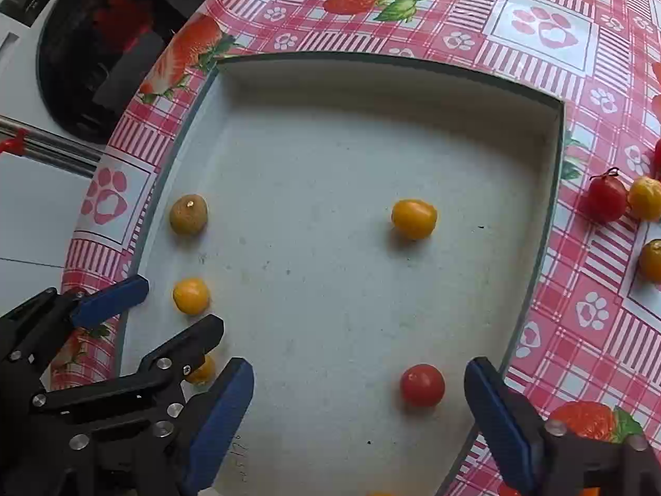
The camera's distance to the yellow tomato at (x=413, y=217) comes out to 14.0 cm.
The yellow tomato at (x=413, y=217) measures 2.0 cm across.
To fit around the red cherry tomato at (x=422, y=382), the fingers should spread 2.0 cm.
